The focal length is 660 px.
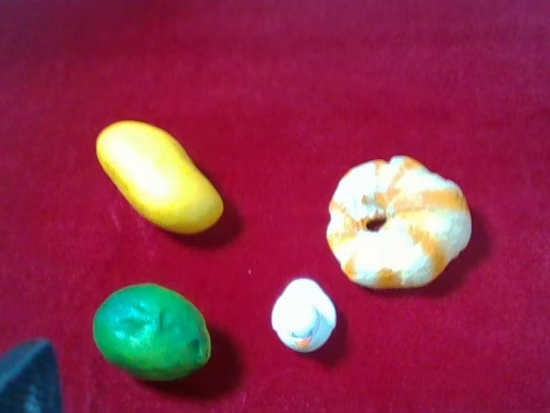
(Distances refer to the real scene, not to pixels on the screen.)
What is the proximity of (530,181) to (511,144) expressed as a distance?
3.7cm

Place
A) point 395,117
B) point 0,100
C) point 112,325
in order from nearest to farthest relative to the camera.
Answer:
1. point 112,325
2. point 395,117
3. point 0,100

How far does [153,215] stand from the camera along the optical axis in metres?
0.511

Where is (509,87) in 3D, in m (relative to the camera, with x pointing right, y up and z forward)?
(0.202, 0.102, 0.571)

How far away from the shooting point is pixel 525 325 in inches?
18.53

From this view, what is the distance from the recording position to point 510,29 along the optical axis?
23.64 inches

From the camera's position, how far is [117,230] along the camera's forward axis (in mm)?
553

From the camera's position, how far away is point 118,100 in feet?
2.035

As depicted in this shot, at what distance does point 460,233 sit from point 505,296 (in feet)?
0.193

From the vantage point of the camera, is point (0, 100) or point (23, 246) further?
point (0, 100)

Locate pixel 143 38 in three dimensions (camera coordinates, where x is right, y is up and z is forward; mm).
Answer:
(-128, 163, 654)

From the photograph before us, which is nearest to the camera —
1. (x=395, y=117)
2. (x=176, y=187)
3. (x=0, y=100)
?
(x=176, y=187)

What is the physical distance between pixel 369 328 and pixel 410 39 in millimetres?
279

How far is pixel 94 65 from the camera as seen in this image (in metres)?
0.645

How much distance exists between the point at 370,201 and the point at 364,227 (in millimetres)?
21

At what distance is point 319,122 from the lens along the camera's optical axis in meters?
0.579

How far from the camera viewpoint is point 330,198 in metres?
0.541

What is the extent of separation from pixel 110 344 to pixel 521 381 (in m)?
0.279

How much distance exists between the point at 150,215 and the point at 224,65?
184mm

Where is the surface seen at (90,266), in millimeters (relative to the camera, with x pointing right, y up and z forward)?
(-148, -48, 540)

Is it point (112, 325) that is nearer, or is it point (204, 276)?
point (112, 325)

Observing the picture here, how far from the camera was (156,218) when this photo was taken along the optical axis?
51.1 centimetres

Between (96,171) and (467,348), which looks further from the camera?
(96,171)
